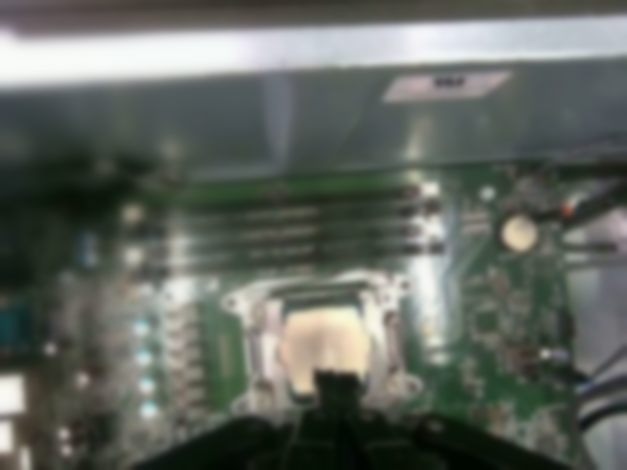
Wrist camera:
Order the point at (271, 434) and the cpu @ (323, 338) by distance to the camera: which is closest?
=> It's the point at (271, 434).
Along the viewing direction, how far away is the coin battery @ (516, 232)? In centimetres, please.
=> I'd estimate 21.6 centimeters.
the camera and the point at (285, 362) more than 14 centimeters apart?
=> yes
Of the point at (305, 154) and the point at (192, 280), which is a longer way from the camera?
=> That's the point at (192, 280).
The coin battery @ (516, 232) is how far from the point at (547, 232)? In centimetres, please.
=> roughly 2.4 centimeters
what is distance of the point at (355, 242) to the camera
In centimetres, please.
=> That's 21.3 centimeters.
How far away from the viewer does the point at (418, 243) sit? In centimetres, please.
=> Roughly 21.2 centimeters from the viewpoint.
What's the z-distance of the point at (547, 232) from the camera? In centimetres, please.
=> The camera is 22.4 centimeters from the point at (547, 232).
